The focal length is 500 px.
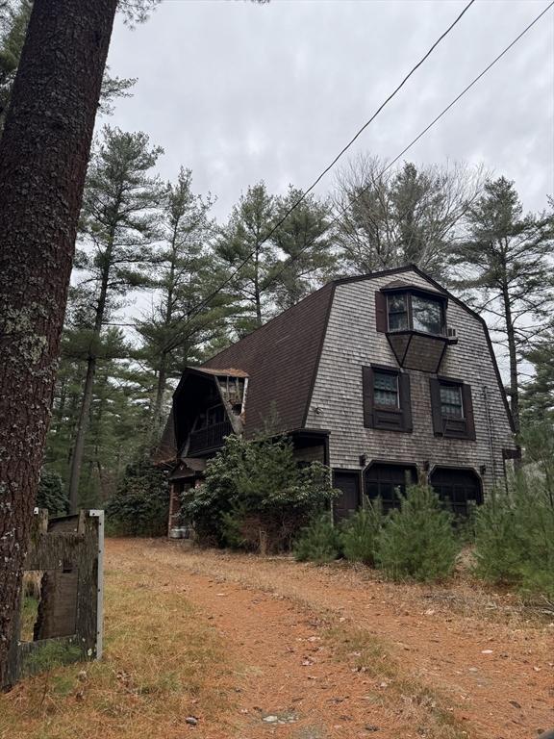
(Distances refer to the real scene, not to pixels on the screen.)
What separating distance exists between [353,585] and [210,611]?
2.75 meters

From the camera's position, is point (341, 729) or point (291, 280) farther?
point (291, 280)

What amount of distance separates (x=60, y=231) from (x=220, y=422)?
13.8 m

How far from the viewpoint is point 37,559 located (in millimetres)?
3502

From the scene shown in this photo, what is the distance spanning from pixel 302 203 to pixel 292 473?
19.9m

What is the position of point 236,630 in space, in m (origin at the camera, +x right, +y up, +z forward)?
(-0.42, -2.67, 5.16)

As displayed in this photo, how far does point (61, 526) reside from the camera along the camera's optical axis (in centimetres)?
418

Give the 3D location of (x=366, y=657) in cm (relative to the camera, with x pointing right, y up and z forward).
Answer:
(74, -238, 416)

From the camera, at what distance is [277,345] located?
659 inches

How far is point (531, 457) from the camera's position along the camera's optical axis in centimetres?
756

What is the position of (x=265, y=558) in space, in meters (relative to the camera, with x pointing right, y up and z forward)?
(-0.25, -4.19, 11.18)

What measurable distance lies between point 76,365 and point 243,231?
12.3m

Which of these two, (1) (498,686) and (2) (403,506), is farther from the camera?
(2) (403,506)

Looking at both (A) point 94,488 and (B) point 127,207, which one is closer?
(B) point 127,207

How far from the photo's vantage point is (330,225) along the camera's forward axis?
89.7 ft

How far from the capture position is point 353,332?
1510 centimetres

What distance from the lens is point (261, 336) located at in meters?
18.6

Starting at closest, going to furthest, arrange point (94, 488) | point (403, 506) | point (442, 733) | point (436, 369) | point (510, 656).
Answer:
point (442, 733) → point (510, 656) → point (403, 506) → point (436, 369) → point (94, 488)

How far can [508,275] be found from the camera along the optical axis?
80.7 ft

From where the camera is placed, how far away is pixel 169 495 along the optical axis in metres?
19.4

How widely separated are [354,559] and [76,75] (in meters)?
8.51

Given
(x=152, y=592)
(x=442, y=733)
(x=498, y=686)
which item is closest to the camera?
(x=442, y=733)

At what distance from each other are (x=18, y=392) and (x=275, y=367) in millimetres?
13231
